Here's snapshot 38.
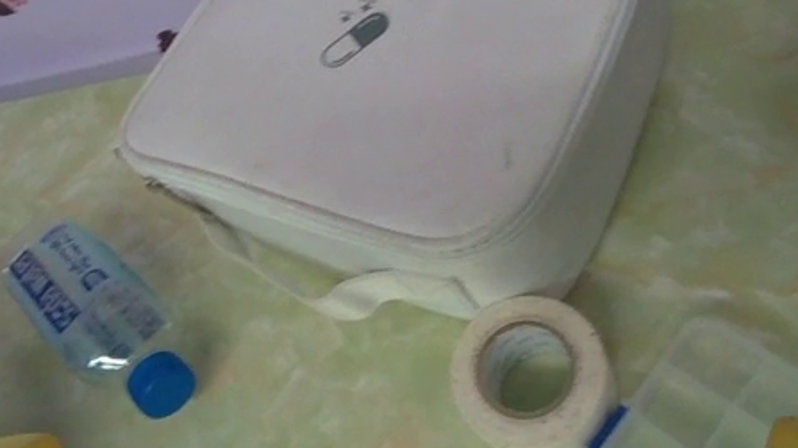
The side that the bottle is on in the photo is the left.
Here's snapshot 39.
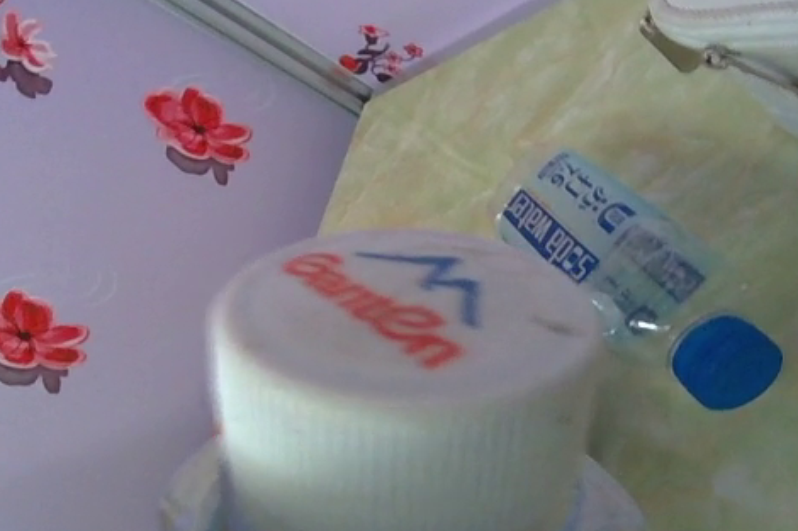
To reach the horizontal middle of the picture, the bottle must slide left.
